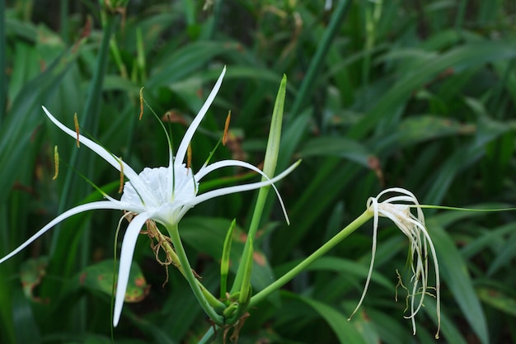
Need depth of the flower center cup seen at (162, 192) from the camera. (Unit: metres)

0.525

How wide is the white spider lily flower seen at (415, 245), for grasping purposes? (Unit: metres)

0.036

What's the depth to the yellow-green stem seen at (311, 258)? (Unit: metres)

0.526

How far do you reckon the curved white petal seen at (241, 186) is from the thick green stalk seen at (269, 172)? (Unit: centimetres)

6.8

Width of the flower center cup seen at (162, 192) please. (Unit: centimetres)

4.5

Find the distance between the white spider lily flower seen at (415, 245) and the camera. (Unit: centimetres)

53.6

